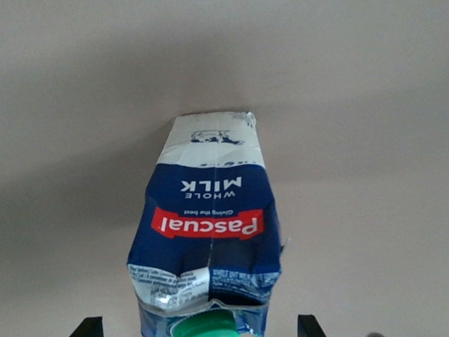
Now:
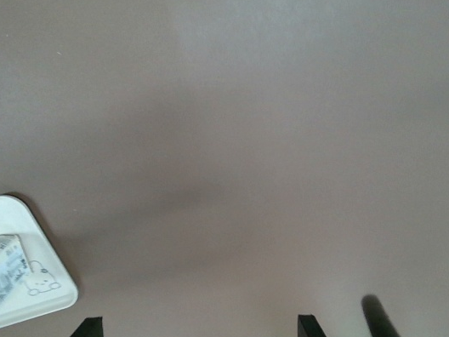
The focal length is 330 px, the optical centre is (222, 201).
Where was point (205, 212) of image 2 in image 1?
[42, 234]
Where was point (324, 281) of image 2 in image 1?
hidden
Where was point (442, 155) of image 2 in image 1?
[378, 169]
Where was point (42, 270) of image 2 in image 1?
out of view
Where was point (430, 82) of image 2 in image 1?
[362, 60]
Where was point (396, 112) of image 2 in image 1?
[309, 105]
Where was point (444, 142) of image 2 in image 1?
[381, 151]
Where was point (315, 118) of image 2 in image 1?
[181, 109]
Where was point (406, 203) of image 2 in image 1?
[326, 231]
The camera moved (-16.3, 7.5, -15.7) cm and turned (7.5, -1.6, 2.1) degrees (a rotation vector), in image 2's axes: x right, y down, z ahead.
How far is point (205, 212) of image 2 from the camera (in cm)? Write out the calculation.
Same point in image 1: (42, 234)
Lens distortion: small
Without the rotation = (42, 234) rotated by (-7.5, 1.6, -2.1) degrees = (52, 284)
Parallax in x = 52 - 205 = -153 px
Pixels from centre = 52 - 222 = -170 px
Depth = (focal length * move right - pixels from centre * move ahead) / parallax = (330 * (-16.3) - (-170) * (-15.7)) / (-153) = (-5379 - 2669) / (-153) = -8048 / (-153) = 52.6 cm
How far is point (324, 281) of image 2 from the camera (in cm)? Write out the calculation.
Same point in image 1: hidden, so can't triangulate
Estimated depth ~ 58.0 cm
